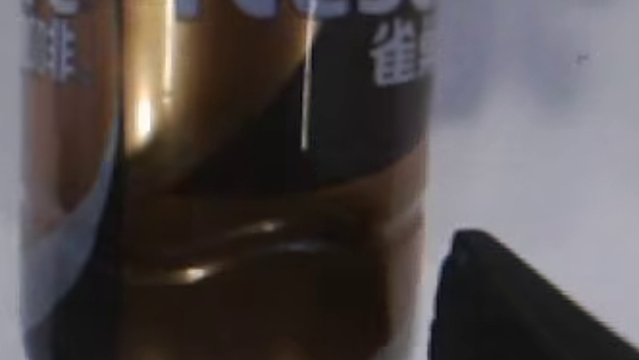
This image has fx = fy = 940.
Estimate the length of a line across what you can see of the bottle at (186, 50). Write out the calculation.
True size ≈ 5.3 cm
Endpoints: (25, 50), (431, 52)
Size in pixels = √((431 - 25)² + (52 - 50)²) = 406 px
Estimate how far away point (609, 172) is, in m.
0.169
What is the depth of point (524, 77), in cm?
16.6
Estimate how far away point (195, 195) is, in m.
0.111
